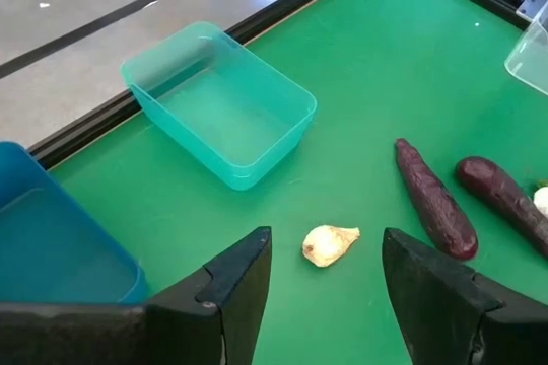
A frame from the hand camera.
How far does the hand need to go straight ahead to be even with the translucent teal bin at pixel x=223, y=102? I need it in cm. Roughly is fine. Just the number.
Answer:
32
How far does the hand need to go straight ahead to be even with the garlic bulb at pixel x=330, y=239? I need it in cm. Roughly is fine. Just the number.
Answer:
18
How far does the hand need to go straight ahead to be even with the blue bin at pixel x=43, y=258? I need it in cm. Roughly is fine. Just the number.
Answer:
16
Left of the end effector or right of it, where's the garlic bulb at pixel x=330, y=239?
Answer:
right
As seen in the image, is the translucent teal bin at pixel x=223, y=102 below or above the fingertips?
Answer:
above
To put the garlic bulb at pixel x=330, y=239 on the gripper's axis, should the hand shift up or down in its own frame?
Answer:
down
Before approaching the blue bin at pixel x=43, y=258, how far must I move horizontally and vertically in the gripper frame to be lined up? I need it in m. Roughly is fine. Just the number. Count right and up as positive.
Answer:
(-0.23, -0.11)
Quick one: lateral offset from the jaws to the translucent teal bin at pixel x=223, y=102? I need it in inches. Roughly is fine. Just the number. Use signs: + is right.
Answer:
-4
